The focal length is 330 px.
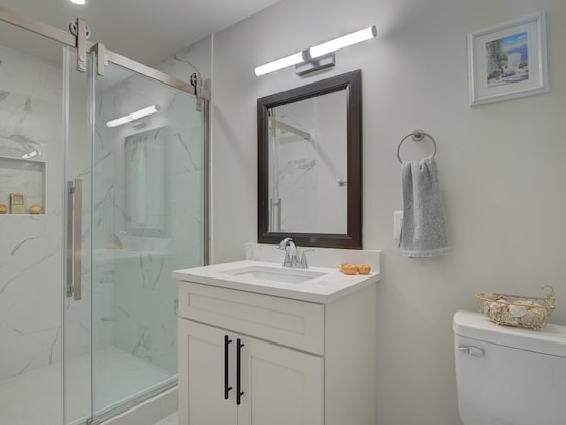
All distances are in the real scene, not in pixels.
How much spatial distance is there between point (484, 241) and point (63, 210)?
6.20ft

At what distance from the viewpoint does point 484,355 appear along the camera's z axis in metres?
1.12

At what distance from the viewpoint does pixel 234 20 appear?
80.9 inches

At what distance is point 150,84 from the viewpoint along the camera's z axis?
1966mm

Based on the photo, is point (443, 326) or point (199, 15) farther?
point (199, 15)

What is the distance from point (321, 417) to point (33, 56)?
292 centimetres

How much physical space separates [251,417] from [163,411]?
2.77ft

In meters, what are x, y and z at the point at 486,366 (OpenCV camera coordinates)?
(0.67, 0.51, 1.12)

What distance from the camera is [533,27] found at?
1.23 meters

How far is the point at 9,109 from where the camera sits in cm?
224

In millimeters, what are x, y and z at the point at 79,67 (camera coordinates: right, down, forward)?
(-996, -709, 1578)

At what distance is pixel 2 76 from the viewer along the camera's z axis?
220 cm

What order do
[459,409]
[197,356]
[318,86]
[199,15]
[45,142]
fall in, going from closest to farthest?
[459,409], [197,356], [318,86], [199,15], [45,142]

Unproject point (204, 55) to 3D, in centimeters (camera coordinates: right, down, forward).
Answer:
(-54, -108, 226)

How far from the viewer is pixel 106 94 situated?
174cm

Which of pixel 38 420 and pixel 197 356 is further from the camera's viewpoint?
pixel 38 420

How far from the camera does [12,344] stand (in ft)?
7.25

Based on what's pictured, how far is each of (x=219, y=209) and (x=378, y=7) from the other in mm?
1410

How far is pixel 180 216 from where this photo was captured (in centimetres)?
214

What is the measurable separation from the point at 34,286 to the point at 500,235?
286 centimetres

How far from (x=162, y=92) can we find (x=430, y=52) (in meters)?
1.51

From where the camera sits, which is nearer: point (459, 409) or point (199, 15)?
point (459, 409)

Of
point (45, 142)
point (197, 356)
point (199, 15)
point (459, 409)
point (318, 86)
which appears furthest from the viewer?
point (45, 142)
